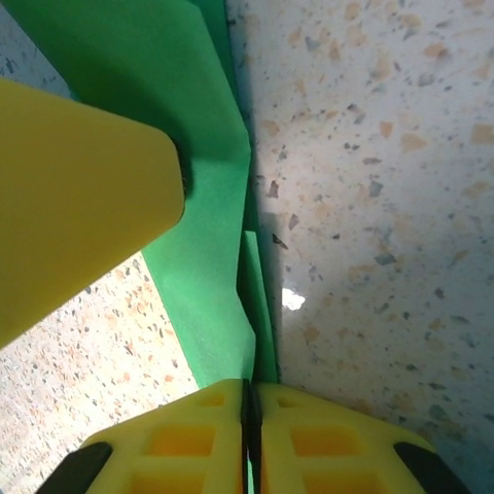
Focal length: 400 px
For the fingertips to be even with the green paper at (x=145, y=61), the arm must advance 2.1 cm.
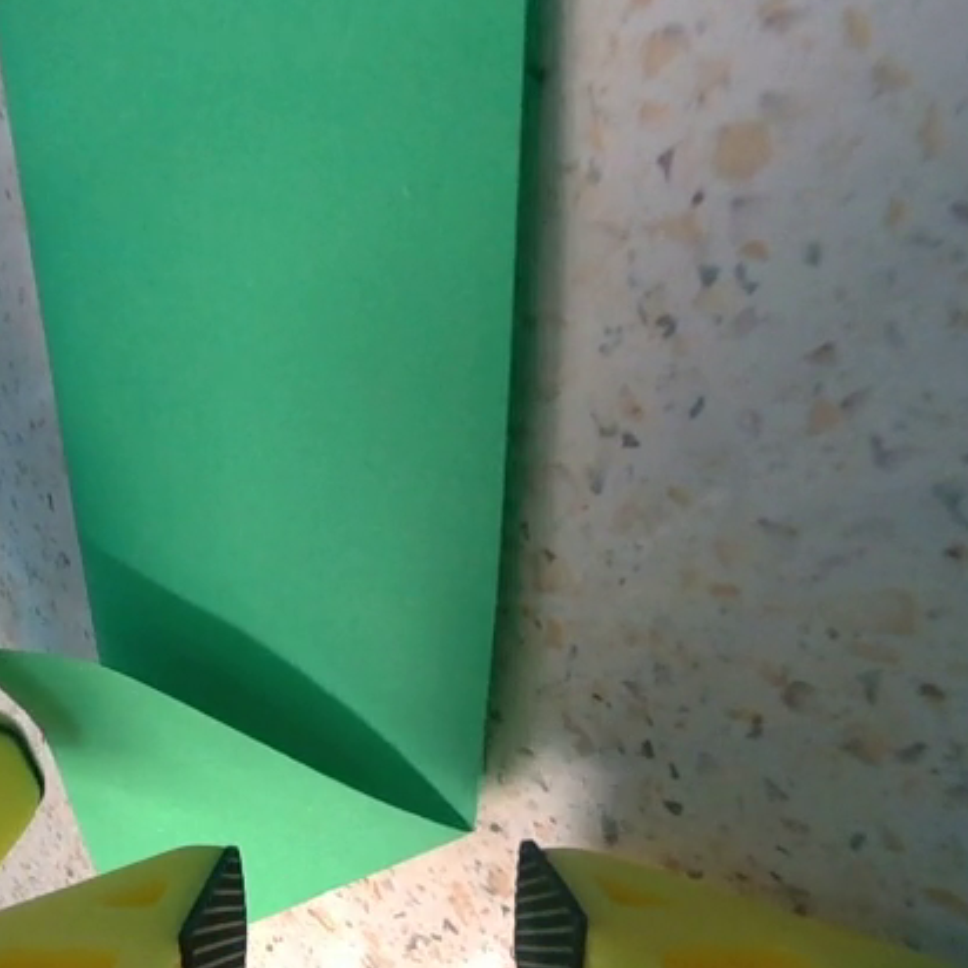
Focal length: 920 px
For the fingertips to be even with the green paper at (x=266, y=163), the arm must advance 4.2 cm.
